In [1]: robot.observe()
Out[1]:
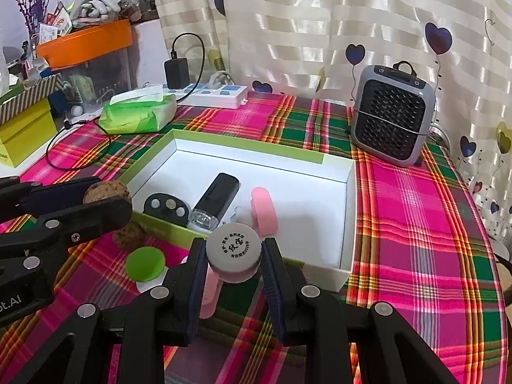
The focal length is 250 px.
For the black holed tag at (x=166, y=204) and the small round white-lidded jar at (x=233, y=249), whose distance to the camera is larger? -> That's the black holed tag.
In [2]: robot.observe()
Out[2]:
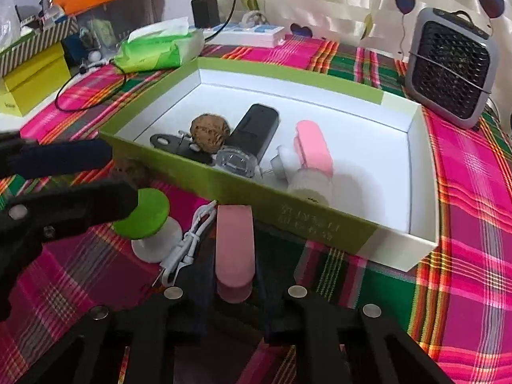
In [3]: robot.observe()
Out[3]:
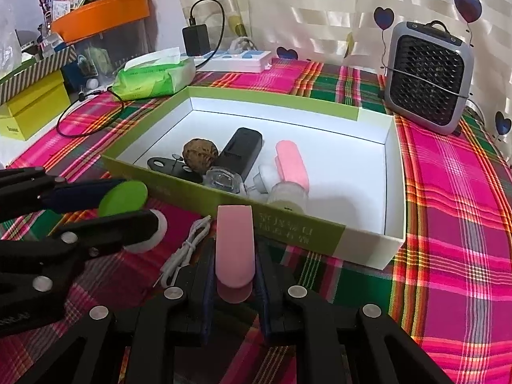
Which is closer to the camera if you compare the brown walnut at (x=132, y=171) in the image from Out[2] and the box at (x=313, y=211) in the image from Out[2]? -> The box, I think.
